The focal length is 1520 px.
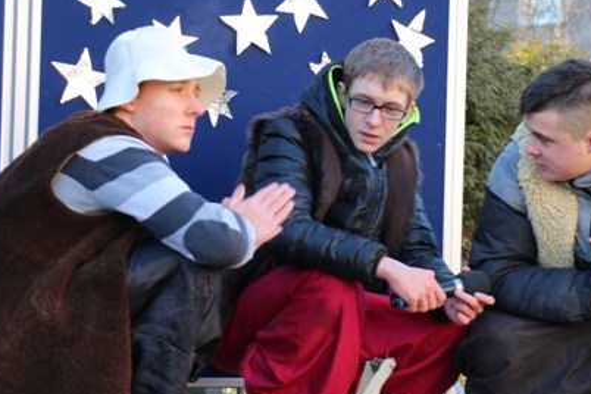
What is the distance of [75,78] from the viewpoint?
4.97 meters

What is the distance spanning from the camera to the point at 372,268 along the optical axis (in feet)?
14.3

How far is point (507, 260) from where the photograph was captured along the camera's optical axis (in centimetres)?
462

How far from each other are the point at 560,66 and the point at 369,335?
1005mm

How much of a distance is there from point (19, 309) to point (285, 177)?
1.06m

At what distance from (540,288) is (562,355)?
0.69ft

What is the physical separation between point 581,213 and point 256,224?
42.9 inches

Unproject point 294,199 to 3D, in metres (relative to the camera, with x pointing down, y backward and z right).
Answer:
(0.01, -4.45, 0.00)

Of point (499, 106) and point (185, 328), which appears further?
point (499, 106)

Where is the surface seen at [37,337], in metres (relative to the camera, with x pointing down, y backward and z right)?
(0.34, -3.70, -0.63)

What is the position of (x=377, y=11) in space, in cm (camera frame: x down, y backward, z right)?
(-67, -544, 29)

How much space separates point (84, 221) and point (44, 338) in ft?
1.09

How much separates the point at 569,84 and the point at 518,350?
80 cm

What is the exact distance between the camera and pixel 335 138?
4605 mm

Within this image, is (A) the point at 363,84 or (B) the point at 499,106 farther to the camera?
(B) the point at 499,106

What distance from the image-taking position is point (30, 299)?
372cm

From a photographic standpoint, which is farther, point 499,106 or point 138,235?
point 499,106

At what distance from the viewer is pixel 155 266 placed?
3850mm

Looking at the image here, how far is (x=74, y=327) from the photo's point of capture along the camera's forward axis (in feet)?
12.2

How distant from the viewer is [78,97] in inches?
196

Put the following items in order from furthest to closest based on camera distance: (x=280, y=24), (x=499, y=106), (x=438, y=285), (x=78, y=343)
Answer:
1. (x=499, y=106)
2. (x=280, y=24)
3. (x=438, y=285)
4. (x=78, y=343)

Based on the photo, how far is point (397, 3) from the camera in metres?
5.47

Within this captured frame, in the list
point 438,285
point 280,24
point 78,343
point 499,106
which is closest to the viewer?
point 78,343
